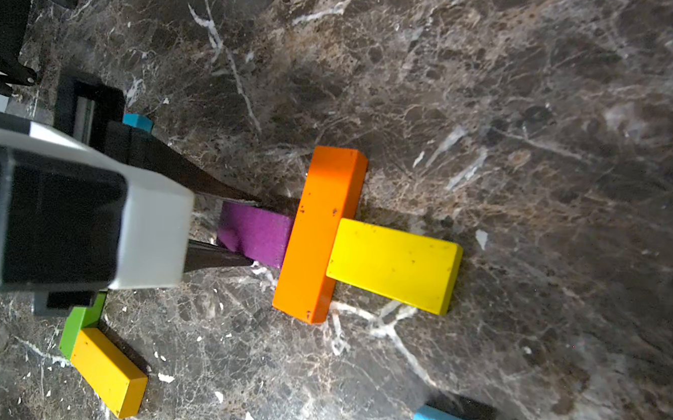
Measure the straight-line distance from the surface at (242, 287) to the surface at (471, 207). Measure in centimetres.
14.7cm

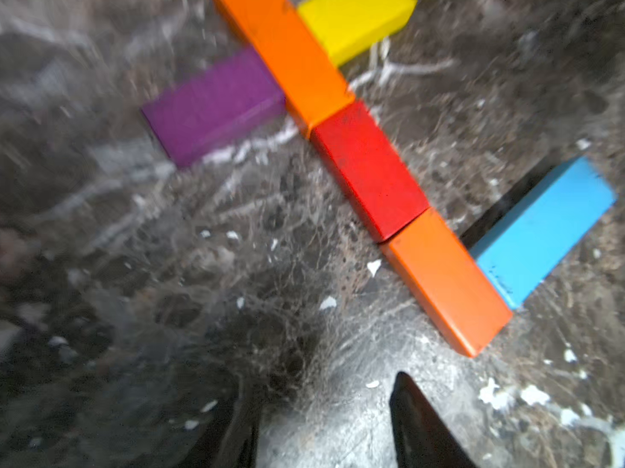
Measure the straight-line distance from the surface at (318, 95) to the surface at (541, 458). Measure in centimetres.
19.6cm

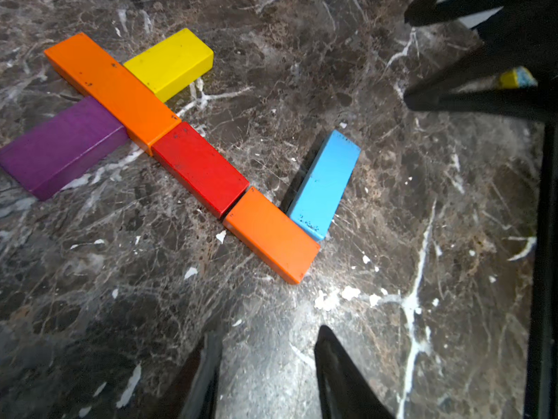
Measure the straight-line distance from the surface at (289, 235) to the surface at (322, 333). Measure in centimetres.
7.2cm

